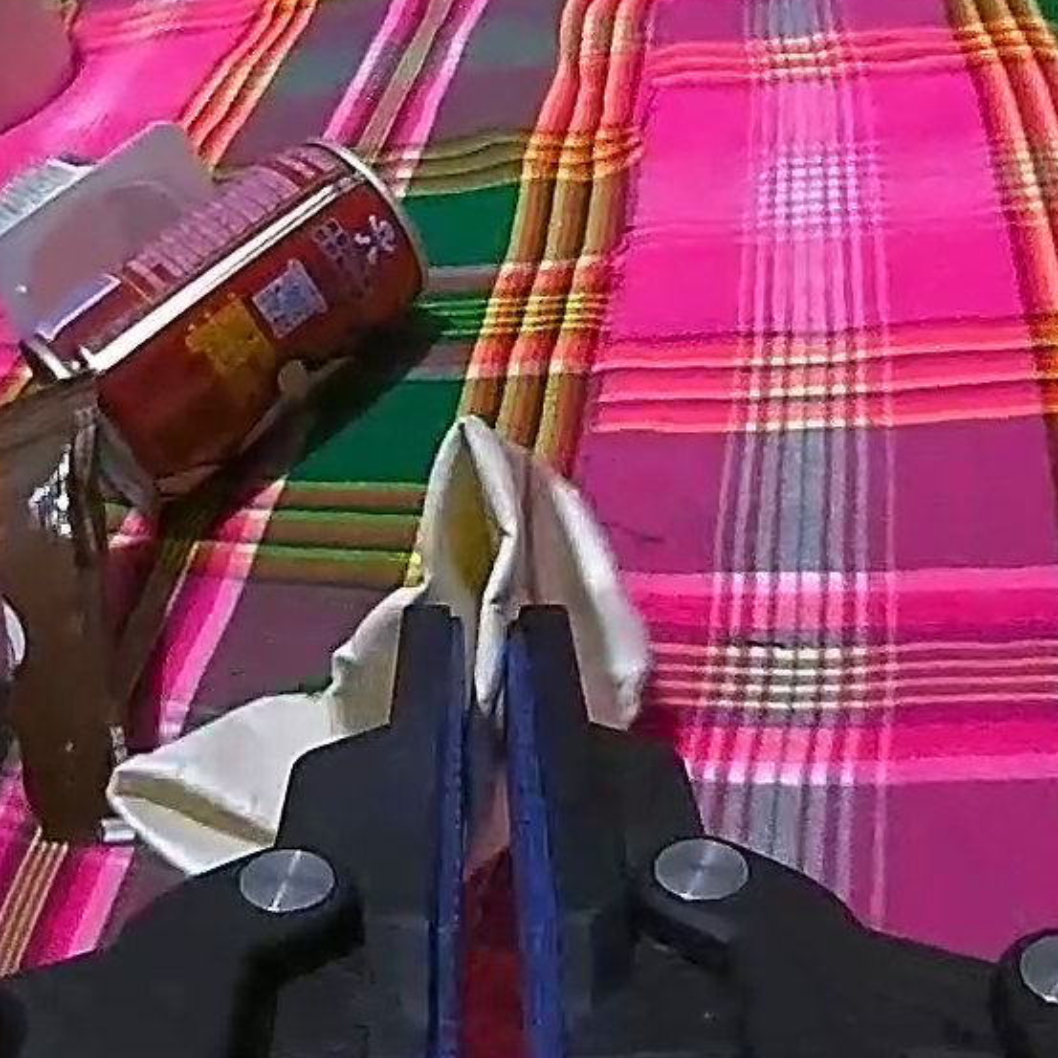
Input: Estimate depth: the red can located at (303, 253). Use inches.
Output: 9.9 in.
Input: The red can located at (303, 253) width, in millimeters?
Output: 46 mm.
